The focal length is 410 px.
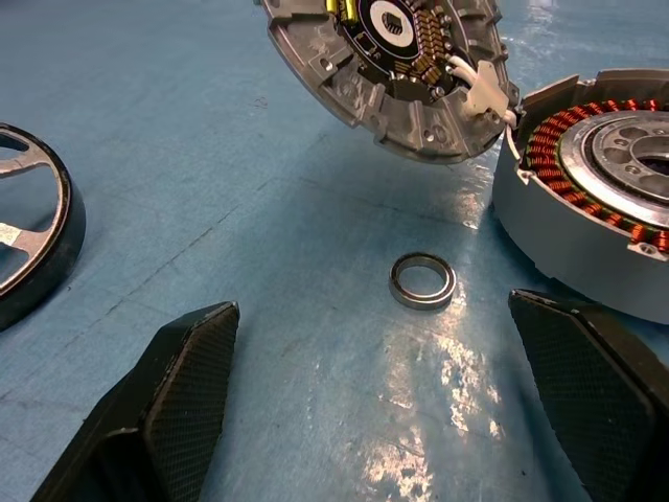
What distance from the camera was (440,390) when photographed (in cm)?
10.9

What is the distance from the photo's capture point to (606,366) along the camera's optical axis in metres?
0.068

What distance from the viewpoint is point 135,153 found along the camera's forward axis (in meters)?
0.185

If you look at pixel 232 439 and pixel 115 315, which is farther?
pixel 115 315

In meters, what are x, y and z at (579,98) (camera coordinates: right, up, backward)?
(0.089, 0.057, -0.147)

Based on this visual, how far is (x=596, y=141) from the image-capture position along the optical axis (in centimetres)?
12.6

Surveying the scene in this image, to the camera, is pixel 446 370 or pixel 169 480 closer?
pixel 169 480

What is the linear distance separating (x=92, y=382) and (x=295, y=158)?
11.2cm

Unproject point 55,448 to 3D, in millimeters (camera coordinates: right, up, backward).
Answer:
(-71, -49, -103)

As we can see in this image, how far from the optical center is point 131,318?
12.7cm

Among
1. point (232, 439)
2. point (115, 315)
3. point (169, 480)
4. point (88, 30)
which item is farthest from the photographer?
point (88, 30)

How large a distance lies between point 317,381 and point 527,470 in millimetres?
55

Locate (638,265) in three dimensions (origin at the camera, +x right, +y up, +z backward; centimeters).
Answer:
(7.2, -0.2, -9.6)

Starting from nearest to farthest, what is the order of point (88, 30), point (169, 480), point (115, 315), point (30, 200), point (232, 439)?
1. point (169, 480)
2. point (232, 439)
3. point (115, 315)
4. point (30, 200)
5. point (88, 30)

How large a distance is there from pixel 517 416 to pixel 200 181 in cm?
14.1

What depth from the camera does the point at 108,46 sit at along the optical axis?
263 mm

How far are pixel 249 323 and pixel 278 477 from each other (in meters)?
0.044

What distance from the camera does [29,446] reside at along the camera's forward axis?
0.340 feet

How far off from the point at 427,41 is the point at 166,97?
0.149m

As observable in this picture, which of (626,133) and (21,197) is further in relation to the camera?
(21,197)

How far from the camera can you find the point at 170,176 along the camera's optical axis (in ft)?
0.566

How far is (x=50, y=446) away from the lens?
0.103 m

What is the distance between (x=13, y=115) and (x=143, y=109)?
7.2 centimetres
